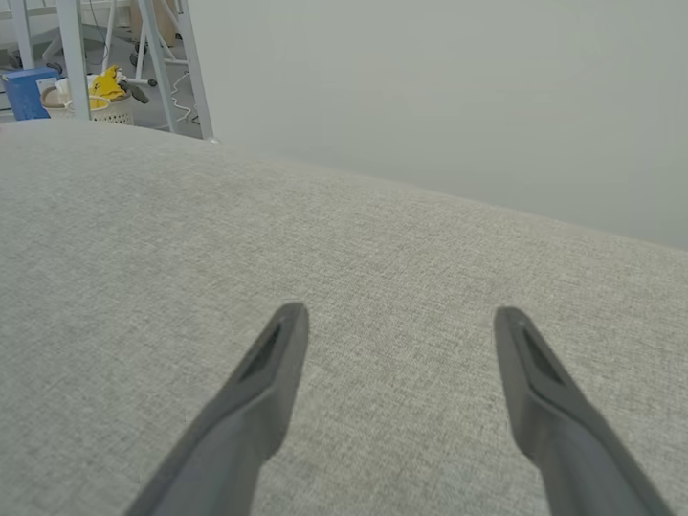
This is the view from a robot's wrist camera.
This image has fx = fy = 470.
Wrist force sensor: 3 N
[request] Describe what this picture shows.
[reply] Two grey gripper fingers are over a speckled grey, fabric-like surface beside a plain pale panel, with a blue container, a basket holding yellow items and pale metal legs in the background at the upper left.
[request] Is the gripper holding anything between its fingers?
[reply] No
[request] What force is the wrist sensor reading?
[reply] 3 N
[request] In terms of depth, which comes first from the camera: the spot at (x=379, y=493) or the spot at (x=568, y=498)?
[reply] The spot at (x=568, y=498).
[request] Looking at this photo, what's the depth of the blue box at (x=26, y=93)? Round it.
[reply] Around 60 in.
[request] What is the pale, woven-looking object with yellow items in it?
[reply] A basket
